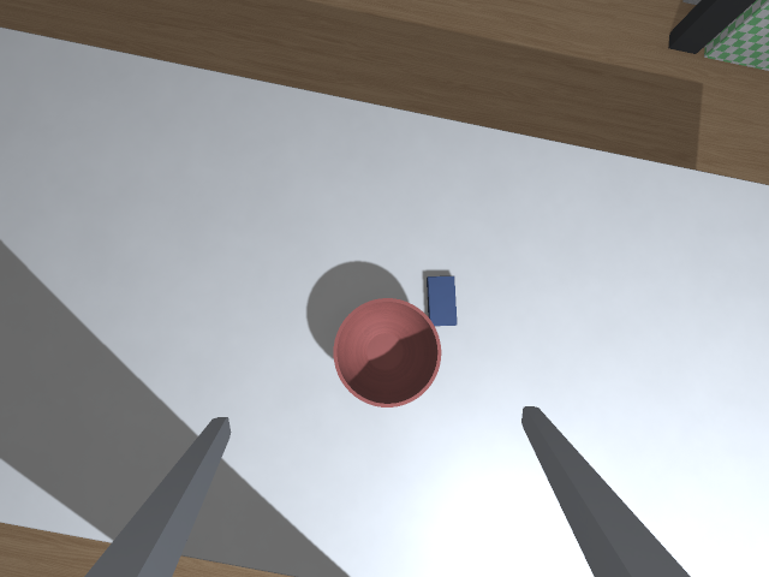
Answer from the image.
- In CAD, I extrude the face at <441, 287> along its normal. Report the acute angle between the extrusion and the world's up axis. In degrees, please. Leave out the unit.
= 0
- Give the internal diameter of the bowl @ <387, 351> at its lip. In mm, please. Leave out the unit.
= 108
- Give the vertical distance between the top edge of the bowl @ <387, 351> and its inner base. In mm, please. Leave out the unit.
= 59
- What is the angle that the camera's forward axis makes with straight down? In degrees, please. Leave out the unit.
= 9
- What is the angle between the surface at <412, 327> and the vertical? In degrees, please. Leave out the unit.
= 33
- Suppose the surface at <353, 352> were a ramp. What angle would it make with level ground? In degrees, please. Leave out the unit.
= 51
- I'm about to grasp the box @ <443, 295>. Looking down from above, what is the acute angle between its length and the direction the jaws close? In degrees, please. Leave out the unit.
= 90
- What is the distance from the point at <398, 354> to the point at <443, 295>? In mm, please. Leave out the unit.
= 91
